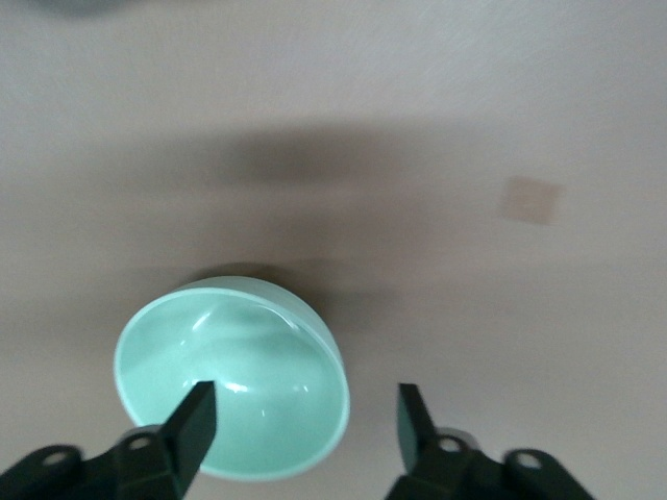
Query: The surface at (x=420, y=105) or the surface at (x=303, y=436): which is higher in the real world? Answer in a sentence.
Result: The surface at (x=303, y=436) is higher.
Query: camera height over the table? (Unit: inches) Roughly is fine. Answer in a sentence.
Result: The camera is at 9 inches.
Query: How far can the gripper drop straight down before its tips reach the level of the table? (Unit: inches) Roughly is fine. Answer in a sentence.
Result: I'd estimate 4 inches.
